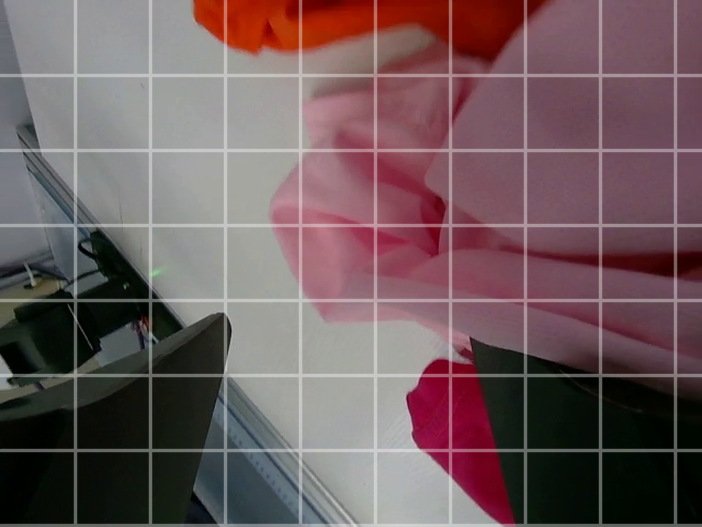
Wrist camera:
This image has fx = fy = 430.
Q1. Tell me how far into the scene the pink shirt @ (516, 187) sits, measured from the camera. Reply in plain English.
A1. 107 mm or so.

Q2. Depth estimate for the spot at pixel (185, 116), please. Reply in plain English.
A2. It's about 314 mm away.

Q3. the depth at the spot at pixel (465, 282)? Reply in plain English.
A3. That's 111 mm.

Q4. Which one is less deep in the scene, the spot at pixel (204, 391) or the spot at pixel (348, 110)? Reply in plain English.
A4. The spot at pixel (204, 391) is in front.

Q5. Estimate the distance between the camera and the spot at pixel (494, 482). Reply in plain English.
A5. Estimated at 177 mm.

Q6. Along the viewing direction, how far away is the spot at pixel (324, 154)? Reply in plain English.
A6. About 161 mm.

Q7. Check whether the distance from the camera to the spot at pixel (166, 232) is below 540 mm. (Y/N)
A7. Y

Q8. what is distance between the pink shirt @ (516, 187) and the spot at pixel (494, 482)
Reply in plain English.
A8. About 131 mm, straight-line.

